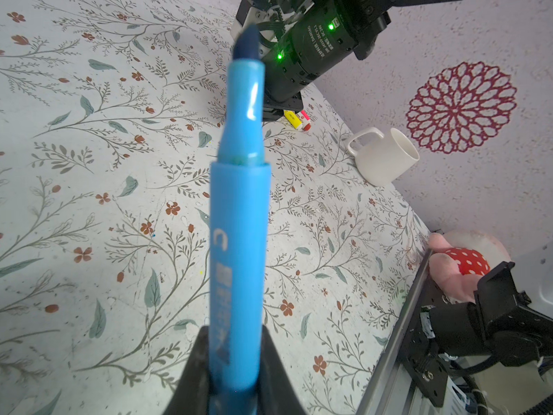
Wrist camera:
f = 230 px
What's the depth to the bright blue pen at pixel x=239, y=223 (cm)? 5.4 centimetres.
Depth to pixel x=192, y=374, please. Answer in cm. 6.1 centimetres.
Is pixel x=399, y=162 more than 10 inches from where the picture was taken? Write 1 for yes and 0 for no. 1
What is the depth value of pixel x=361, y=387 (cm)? 29.1 centimetres.
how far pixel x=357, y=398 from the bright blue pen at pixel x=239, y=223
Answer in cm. 31.3 centimetres.
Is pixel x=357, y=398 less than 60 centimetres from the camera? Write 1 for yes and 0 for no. 1
